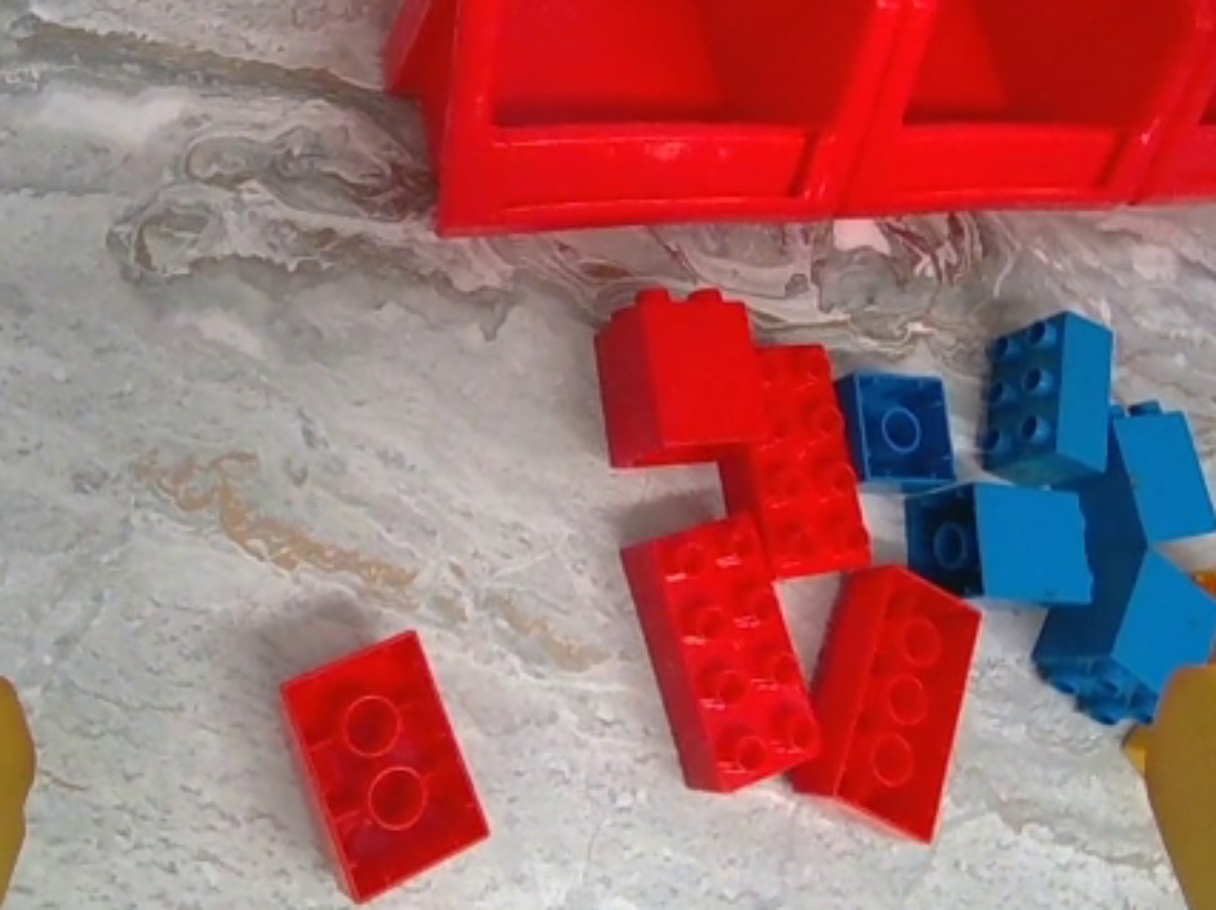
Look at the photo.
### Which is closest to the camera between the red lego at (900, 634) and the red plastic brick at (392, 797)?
the red plastic brick

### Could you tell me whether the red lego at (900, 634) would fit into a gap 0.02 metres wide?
no

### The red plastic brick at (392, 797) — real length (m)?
0.047 metres

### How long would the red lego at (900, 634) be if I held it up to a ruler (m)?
0.062 metres

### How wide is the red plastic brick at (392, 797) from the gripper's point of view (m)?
0.033 metres

